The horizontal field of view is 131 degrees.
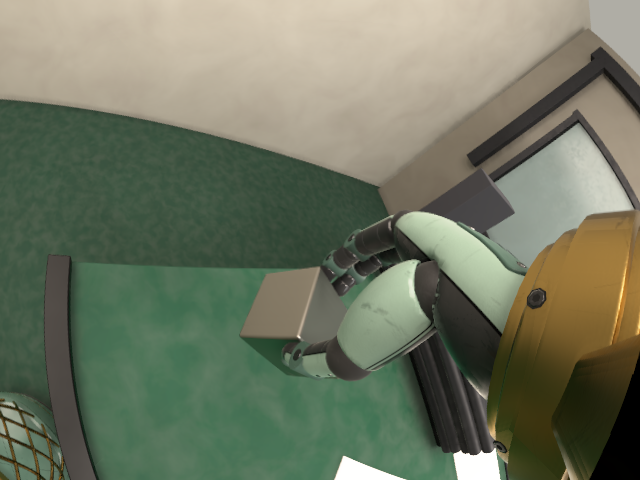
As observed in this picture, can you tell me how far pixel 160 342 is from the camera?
26.4 centimetres

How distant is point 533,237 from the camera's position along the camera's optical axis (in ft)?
3.707

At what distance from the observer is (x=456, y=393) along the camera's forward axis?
0.390m

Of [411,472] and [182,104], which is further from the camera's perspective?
[182,104]

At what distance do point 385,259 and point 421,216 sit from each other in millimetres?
58

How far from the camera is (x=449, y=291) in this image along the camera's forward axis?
6.4 cm

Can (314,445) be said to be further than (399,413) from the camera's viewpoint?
No

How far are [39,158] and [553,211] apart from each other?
2434 millimetres

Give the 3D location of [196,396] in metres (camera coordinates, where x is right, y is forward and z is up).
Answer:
(-0.138, 0.258, -0.175)

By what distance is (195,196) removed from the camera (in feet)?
4.157

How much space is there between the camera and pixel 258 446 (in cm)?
26.7

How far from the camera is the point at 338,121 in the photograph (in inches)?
69.24

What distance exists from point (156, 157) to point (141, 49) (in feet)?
1.831

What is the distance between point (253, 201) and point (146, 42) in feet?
3.358

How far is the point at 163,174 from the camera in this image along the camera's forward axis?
3.919 ft

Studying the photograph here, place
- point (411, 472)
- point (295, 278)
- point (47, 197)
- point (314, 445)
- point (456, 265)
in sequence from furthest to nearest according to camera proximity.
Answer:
point (47, 197), point (411, 472), point (314, 445), point (295, 278), point (456, 265)

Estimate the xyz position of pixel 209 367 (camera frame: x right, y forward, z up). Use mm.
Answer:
(-129, 287, -149)

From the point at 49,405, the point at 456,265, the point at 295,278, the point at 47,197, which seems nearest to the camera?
the point at 456,265

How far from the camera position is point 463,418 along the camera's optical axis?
0.371 meters

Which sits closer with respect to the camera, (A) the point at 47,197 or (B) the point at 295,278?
(B) the point at 295,278

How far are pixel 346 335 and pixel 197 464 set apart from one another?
0.285 meters

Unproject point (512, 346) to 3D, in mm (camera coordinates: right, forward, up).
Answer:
(34, 39, -19)

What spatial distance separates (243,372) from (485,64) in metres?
2.234
